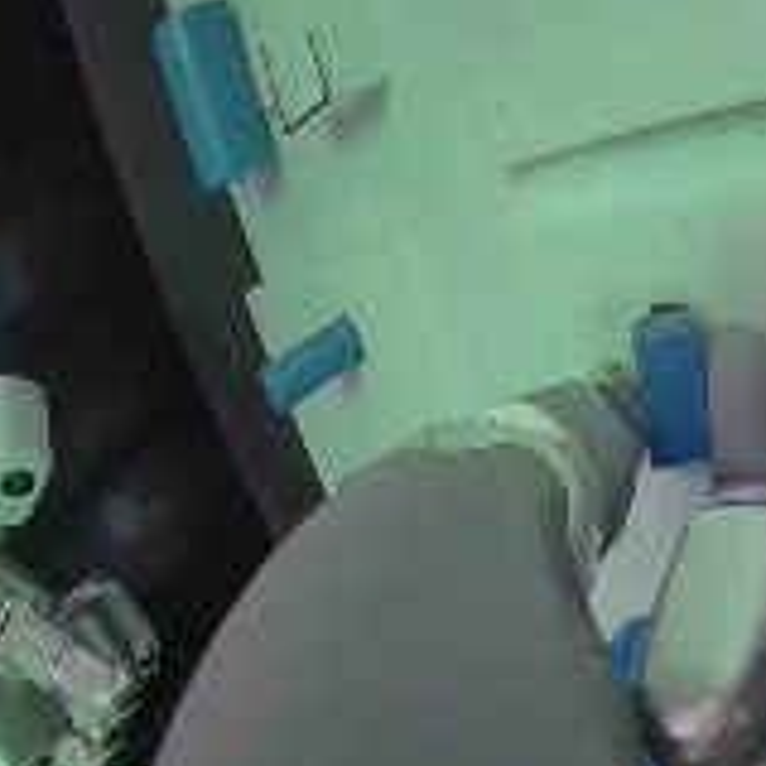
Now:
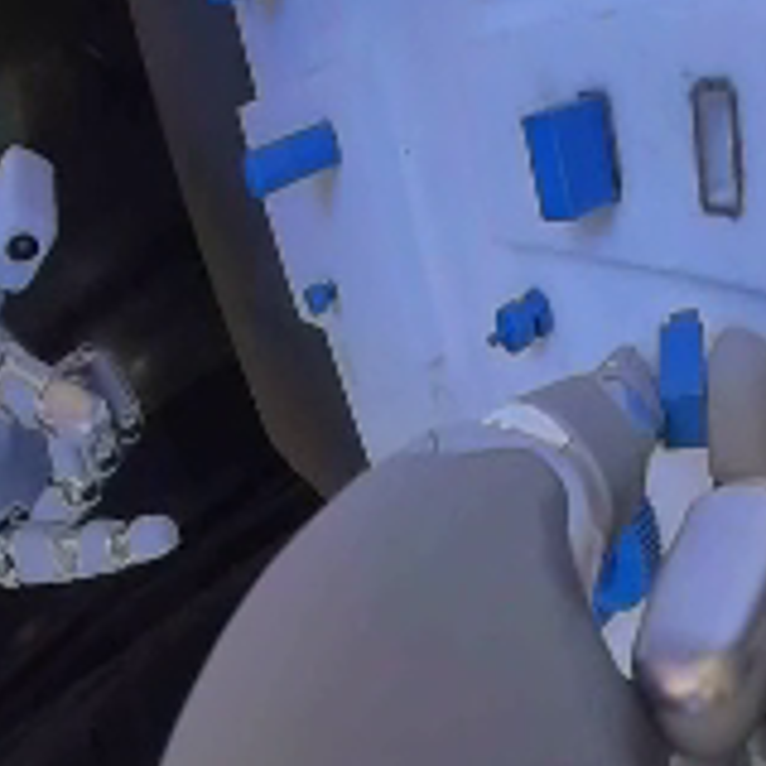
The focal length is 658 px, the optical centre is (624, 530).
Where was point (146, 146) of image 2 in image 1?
[150, 312]
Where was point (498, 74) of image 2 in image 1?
[549, 278]
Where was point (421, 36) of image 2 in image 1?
[449, 232]
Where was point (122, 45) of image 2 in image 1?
[117, 213]
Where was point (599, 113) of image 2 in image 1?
[682, 328]
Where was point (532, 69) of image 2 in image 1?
[592, 276]
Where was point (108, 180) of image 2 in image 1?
[114, 350]
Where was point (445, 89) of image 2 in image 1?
[483, 290]
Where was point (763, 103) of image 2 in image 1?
out of view
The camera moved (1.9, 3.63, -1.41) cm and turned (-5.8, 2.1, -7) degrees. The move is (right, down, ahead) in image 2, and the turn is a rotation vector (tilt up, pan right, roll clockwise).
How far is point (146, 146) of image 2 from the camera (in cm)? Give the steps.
In image 1: (150, 312)
Lens distortion: too large to triangulate
Depth: about 87.7 cm
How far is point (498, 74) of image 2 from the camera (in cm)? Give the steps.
In image 1: (549, 278)
Lens distortion: too large to triangulate
Depth: about 17.6 cm
